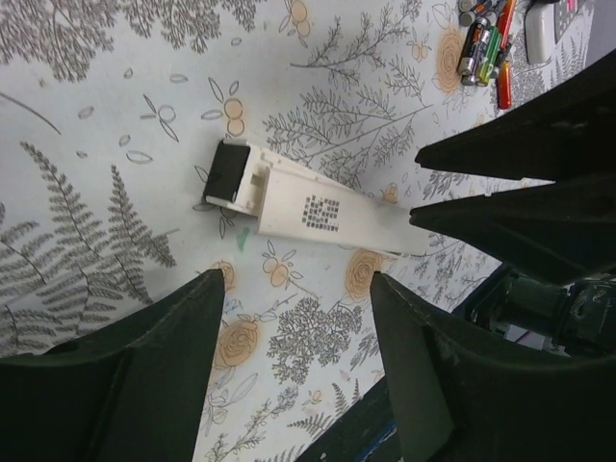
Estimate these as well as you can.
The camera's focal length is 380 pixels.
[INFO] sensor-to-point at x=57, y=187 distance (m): 0.131
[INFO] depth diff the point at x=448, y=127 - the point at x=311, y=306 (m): 0.066
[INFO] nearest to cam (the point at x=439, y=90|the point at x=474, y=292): point at x=439, y=90
